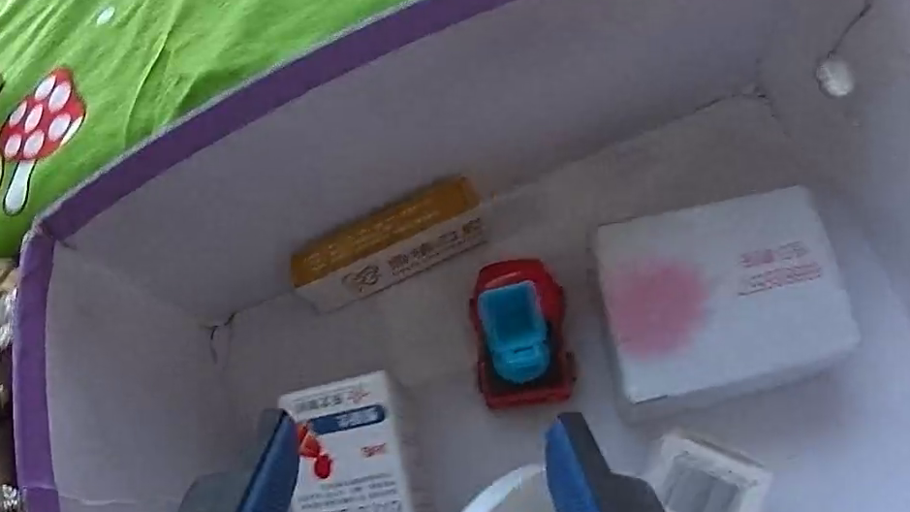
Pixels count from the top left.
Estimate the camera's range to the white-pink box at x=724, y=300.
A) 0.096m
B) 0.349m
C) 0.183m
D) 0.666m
C)
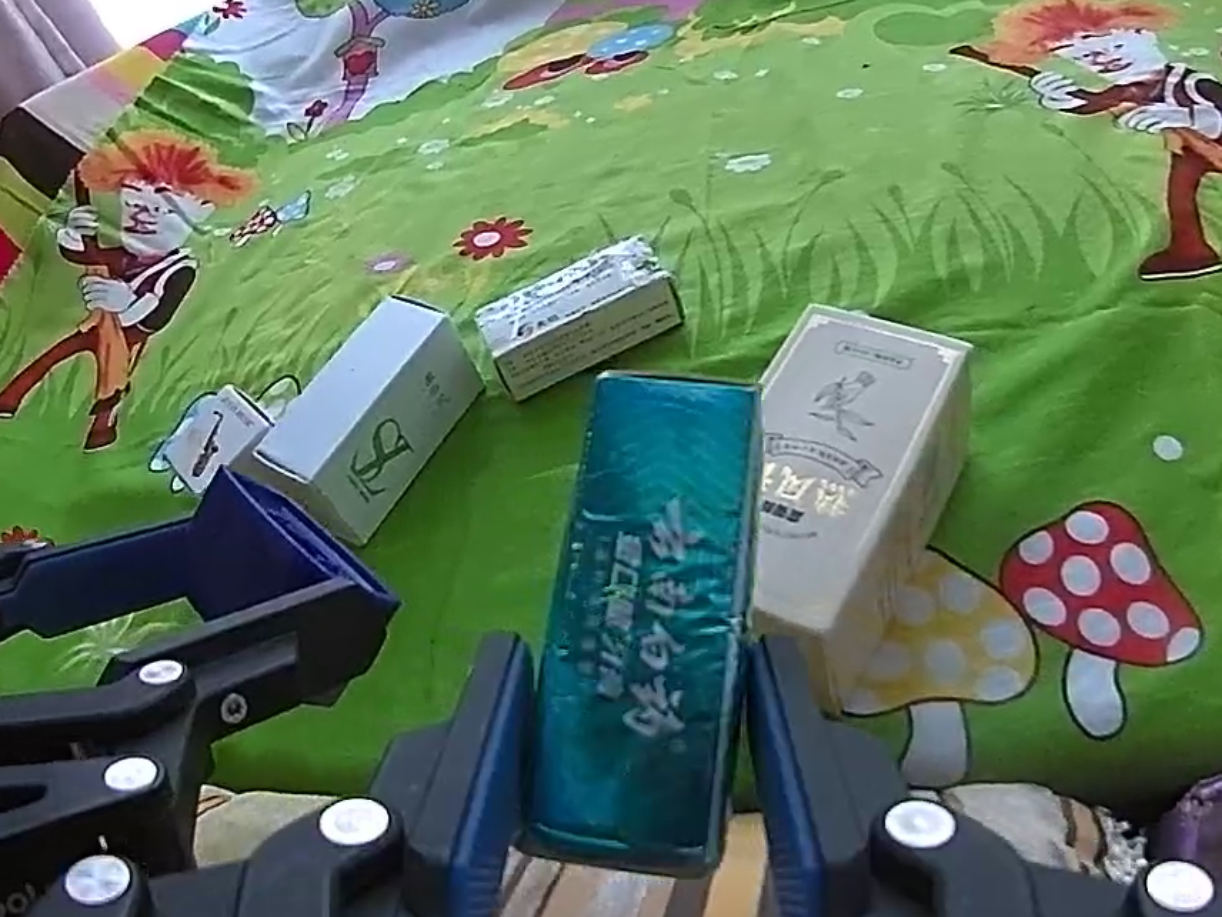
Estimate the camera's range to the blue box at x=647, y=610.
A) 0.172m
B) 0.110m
B)
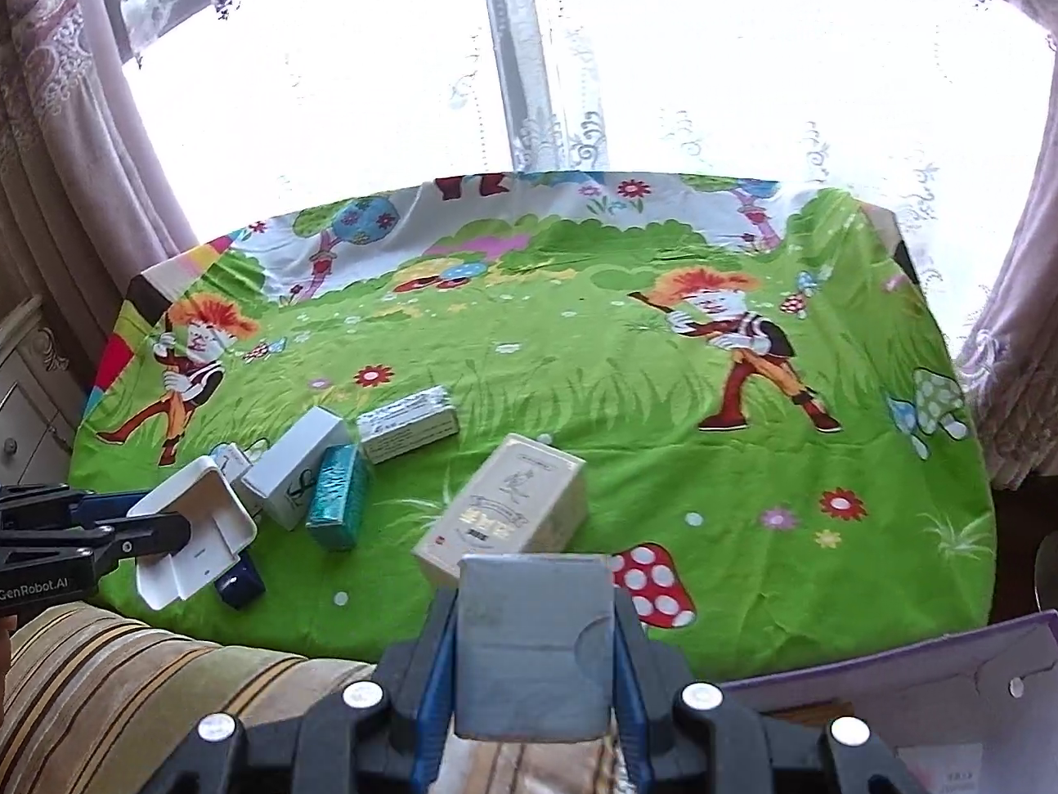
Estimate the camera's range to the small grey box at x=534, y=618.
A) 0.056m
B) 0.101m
B)
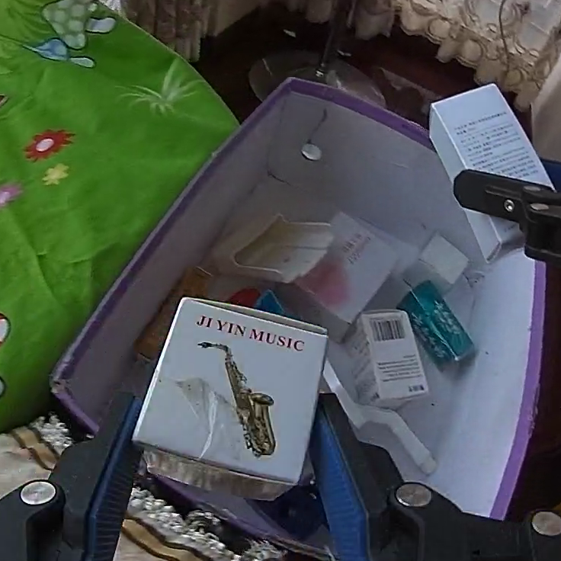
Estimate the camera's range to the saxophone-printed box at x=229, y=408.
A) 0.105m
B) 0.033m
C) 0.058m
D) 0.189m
A)
